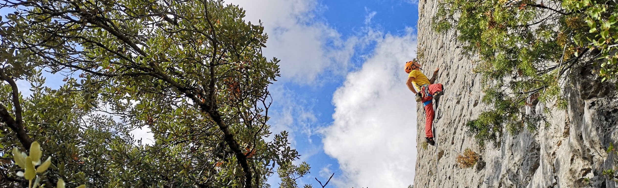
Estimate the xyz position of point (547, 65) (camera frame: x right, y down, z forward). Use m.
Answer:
(3.26, -0.39, 4.96)

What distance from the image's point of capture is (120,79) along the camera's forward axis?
4750 mm

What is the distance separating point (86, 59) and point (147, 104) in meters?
1.28

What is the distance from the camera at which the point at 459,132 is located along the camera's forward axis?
1004 cm

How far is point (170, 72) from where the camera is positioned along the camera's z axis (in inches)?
207

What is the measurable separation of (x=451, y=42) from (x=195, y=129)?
9.60 metres

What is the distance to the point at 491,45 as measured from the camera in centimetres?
498

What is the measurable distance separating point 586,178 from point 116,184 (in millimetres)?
5896

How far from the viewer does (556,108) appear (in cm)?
577

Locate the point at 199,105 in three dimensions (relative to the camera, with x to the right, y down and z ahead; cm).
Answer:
(-169, 18, 559)

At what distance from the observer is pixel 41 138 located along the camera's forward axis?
13.9ft

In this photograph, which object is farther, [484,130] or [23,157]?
[484,130]

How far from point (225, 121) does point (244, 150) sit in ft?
1.78

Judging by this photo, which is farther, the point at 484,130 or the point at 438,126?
the point at 438,126

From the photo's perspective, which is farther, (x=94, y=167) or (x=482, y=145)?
(x=482, y=145)

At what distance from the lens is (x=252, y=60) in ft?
18.3

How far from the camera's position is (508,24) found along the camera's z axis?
178 inches

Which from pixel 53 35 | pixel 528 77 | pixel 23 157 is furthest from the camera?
pixel 528 77

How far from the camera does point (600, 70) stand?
4.17 m

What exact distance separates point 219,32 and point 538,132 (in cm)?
555

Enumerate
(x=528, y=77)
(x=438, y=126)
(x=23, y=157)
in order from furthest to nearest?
(x=438, y=126) > (x=528, y=77) > (x=23, y=157)

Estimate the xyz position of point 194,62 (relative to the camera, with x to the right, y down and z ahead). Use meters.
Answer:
(-1.66, -0.46, 5.26)

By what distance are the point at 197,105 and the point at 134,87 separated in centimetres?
105
